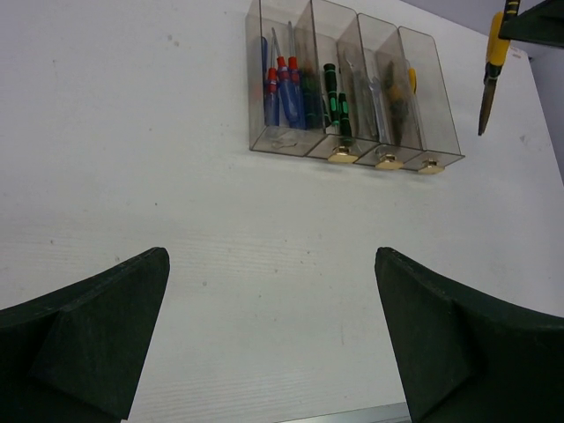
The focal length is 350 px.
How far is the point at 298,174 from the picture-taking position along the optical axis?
45.9 centimetres

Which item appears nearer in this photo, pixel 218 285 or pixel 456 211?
pixel 218 285

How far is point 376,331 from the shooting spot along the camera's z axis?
44.4 centimetres

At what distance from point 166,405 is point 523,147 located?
769 mm

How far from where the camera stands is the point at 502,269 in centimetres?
57.1

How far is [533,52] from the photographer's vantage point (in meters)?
0.810

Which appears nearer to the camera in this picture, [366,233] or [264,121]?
[264,121]

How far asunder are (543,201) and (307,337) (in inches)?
22.66

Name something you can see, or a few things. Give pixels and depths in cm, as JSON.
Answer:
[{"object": "bins", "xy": [282, 142], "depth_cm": 42.5}, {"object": "hanging pliers", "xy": [492, 70], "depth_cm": 39.6}]

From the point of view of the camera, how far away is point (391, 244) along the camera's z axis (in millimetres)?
490

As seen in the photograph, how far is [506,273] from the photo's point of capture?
57.1 cm

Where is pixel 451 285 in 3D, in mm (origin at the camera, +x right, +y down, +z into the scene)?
(48, 20, 98)

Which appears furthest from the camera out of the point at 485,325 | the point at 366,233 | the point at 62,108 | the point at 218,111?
the point at 366,233

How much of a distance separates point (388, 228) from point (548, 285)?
356 mm

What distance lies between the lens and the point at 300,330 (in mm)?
404

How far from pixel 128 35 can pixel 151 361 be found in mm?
375

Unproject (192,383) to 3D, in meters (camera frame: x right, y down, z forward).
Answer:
(-0.092, 0.169, 0.345)

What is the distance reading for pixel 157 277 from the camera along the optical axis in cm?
13.8
